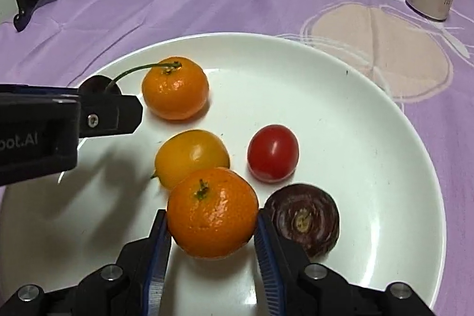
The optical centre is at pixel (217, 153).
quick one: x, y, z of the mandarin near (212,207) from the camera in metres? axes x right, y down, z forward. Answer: -0.001, 0.023, 0.104
